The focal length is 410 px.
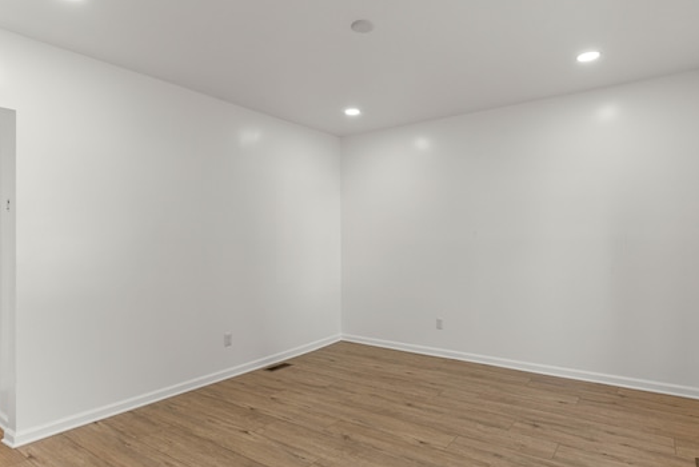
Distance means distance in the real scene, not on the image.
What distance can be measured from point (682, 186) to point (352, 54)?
2.82 metres

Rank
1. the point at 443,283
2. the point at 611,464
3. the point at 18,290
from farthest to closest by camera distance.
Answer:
the point at 443,283 → the point at 18,290 → the point at 611,464

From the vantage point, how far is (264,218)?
4378mm

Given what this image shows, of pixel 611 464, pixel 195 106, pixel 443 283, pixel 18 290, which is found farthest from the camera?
pixel 443 283

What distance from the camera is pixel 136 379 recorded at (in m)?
3.26

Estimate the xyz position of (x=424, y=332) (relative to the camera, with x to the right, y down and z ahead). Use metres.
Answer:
(0.87, 1.14, 4.60)

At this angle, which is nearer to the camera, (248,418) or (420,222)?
(248,418)

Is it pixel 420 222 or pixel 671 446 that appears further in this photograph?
pixel 420 222

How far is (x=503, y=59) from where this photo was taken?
9.94 ft

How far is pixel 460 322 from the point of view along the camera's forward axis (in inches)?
170

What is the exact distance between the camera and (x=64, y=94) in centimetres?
298

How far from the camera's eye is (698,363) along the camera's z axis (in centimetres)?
304

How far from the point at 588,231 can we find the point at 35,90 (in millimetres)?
4380

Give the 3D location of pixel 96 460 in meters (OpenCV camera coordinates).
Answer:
(-1.48, 1.34, 2.42)

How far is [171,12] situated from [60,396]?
2.60 m

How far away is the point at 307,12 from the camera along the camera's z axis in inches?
98.0

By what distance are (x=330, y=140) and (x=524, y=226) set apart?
2.63 m

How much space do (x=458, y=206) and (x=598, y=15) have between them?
2235 mm

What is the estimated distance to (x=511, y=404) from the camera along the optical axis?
306 cm

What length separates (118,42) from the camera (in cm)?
288

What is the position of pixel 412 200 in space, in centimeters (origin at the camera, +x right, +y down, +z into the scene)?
(75, -38, 475)

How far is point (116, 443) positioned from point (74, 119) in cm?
221
